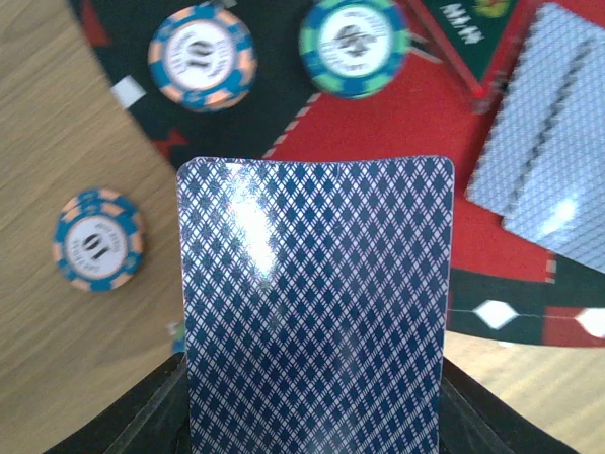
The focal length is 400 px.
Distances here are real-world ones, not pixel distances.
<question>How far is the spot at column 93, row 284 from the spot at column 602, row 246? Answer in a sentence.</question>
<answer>The actual distance between the spot at column 93, row 284 and the spot at column 602, row 246 is close to 217 mm.</answer>
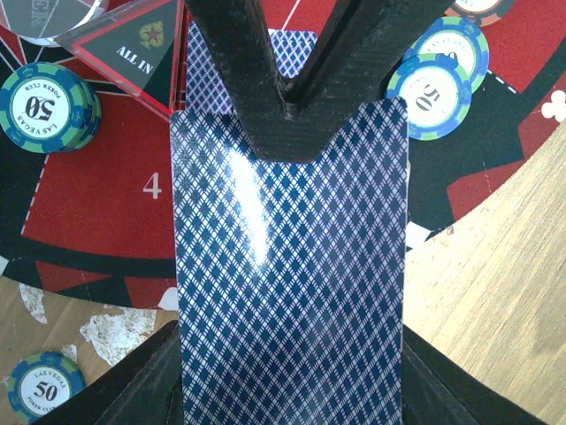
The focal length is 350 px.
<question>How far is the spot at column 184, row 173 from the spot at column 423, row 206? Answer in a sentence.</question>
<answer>The actual distance between the spot at column 184, row 173 and the spot at column 423, row 206 is close to 133 mm.</answer>
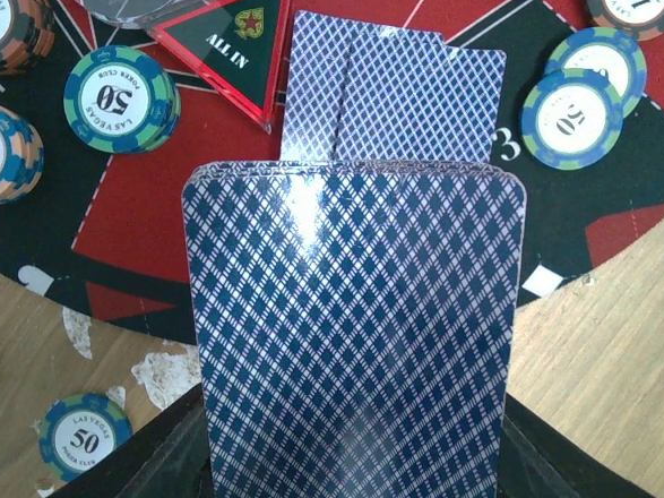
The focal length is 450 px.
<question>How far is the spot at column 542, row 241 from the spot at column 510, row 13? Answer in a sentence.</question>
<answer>The actual distance between the spot at column 542, row 241 and the spot at column 510, row 13 is close to 96 mm.</answer>
